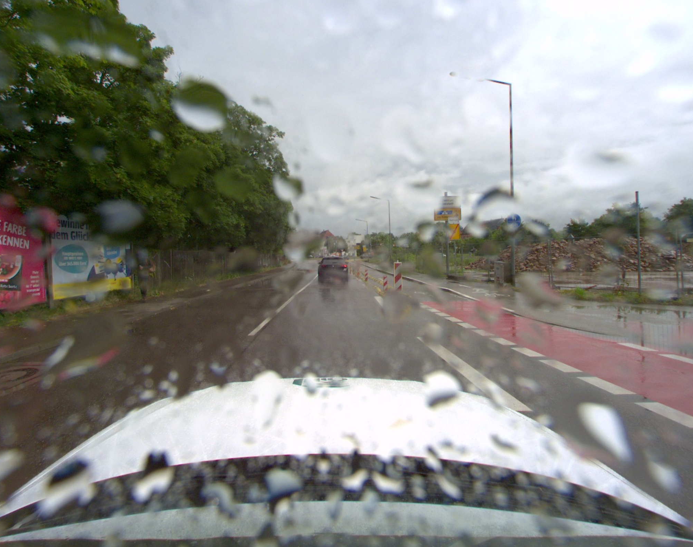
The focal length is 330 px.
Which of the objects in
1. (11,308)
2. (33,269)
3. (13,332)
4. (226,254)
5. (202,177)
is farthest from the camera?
(226,254)

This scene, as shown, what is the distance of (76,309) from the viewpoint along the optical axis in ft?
30.4

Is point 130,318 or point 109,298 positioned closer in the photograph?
point 130,318

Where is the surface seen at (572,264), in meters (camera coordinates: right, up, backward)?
(15.27, 0.72, -24.53)

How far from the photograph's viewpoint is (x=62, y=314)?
8.55 meters

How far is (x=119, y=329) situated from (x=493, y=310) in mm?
9826

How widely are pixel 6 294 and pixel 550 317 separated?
13.2 meters

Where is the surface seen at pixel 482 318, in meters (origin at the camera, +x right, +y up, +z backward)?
(3.22, -1.04, -8.55)

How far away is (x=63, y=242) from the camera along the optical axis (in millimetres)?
9215

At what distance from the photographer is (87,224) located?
907 cm

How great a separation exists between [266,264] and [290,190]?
9.93m

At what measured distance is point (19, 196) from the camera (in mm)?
7481

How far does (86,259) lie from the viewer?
33.2 ft

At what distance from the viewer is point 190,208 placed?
15.3 metres

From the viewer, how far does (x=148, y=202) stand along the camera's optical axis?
9003 mm

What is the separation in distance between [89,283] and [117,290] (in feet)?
4.32

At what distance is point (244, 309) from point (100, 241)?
19.6 ft

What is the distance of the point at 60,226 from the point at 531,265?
88.8 ft

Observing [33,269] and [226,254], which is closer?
[33,269]

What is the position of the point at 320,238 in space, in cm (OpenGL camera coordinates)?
(-158, 201, -1885)

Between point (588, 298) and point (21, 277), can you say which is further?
point (588, 298)

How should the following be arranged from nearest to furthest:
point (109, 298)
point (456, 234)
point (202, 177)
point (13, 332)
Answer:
point (13, 332) → point (109, 298) → point (202, 177) → point (456, 234)

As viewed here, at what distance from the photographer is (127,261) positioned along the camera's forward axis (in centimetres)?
1218
